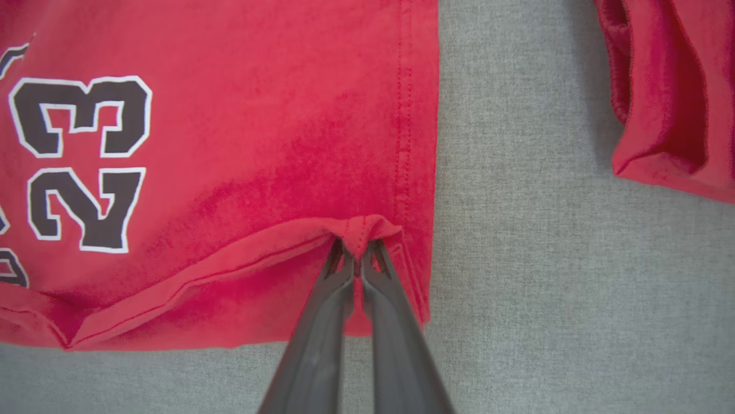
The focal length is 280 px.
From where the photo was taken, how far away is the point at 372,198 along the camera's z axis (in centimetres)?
12.5

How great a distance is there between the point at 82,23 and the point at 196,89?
7.7 centimetres

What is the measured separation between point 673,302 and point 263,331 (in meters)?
0.18

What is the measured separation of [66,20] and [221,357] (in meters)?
0.19

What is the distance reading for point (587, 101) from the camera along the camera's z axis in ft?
0.40

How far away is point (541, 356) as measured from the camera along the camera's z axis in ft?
0.39

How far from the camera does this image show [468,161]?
0.406 feet

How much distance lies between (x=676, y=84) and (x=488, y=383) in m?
0.13

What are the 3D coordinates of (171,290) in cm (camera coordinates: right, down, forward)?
(-8.9, 3.9, 12.6)

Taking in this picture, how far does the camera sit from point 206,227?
0.435 ft

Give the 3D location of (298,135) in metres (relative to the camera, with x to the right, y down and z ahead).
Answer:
(-0.032, -0.032, 0.129)

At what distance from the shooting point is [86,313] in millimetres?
139

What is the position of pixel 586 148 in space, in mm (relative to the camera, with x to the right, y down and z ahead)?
(95, -25, 120)

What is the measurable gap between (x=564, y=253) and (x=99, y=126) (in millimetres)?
231

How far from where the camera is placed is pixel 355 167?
0.413 ft

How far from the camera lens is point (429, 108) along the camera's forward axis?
4.86 inches

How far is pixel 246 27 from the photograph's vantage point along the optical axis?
0.434 feet

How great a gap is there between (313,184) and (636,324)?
0.506 ft

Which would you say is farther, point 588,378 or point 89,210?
point 89,210
